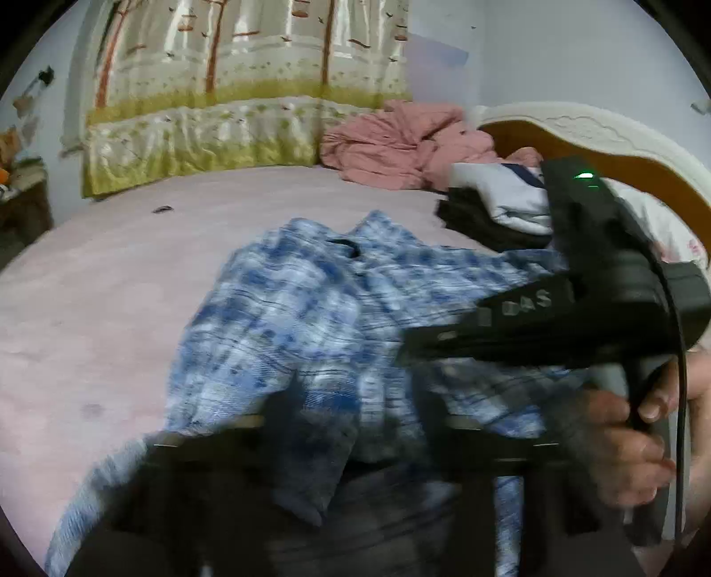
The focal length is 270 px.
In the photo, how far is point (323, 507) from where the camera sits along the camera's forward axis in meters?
0.096

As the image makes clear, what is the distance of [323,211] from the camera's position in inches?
22.05

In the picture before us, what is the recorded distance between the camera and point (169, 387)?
165 mm

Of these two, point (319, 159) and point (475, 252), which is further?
point (319, 159)

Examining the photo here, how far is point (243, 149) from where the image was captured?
3.266 ft

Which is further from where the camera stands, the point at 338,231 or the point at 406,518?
the point at 338,231

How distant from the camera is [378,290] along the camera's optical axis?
1.032ft

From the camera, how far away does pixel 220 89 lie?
2.633ft

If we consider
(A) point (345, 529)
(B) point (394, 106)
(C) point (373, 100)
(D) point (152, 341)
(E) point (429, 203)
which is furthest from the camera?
(C) point (373, 100)

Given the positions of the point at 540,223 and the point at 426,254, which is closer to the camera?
the point at 426,254

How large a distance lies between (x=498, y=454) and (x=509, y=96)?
161.8 centimetres

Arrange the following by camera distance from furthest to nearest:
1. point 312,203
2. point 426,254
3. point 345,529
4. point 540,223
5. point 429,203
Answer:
point 429,203, point 312,203, point 540,223, point 426,254, point 345,529

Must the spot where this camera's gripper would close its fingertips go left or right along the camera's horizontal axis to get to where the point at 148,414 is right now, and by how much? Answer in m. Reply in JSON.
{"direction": "left", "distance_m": 0.151}

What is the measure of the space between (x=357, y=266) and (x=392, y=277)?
0.156ft

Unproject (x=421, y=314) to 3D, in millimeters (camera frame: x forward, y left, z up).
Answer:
(278, -69, -16)

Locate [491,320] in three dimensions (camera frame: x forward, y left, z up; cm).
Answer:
(11.5, -6.3, -1.0)

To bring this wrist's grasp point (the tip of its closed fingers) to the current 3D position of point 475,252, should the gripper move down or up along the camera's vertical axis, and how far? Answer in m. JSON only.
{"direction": "up", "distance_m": 0.110}

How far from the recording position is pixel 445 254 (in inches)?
15.78

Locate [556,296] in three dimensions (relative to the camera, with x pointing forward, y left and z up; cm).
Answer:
(8.0, -7.4, 0.1)

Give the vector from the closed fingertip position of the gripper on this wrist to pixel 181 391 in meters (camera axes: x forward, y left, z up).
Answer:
(0.029, 0.125, -0.032)

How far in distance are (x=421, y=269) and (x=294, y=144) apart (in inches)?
38.58

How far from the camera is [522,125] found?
0.905 meters

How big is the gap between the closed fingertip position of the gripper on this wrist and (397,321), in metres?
0.143

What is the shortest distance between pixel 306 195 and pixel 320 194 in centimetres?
4.4

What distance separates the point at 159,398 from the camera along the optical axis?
15.8 cm

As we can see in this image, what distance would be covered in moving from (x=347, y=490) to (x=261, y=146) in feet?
4.116

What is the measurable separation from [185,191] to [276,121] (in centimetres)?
51.6
